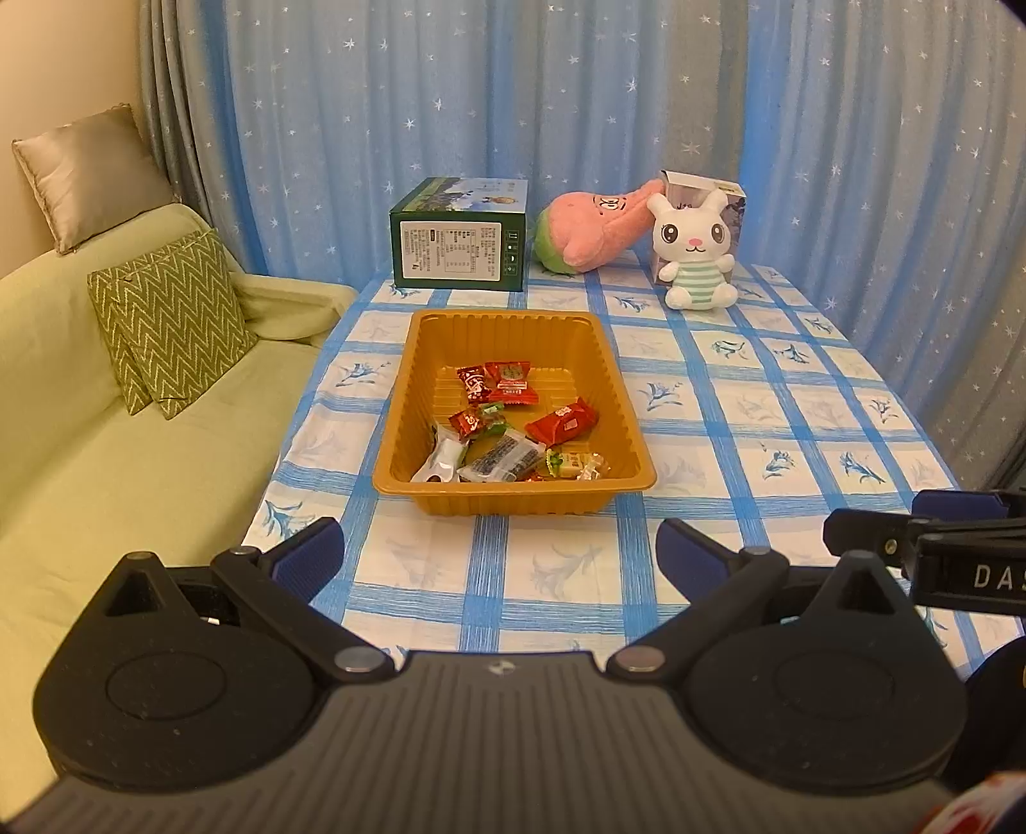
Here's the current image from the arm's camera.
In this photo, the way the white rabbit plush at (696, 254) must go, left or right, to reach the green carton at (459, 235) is left.
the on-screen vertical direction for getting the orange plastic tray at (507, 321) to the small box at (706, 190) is up
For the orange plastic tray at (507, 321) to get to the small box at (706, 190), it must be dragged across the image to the right.
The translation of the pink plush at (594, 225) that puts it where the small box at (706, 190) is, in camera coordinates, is 17.7 cm to the right, 5.3 cm up and 6.7 cm back.
